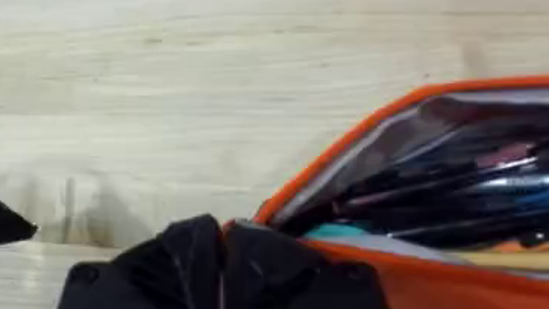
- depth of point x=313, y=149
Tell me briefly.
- From the lens, point x=313, y=149 is about 339 millimeters away.
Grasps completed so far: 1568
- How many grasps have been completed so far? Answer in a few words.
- 1568 grasps
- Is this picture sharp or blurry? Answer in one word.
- Blurry
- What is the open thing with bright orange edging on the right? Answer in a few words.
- An open zip pouch
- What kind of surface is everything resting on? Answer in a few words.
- A pale wooden surface
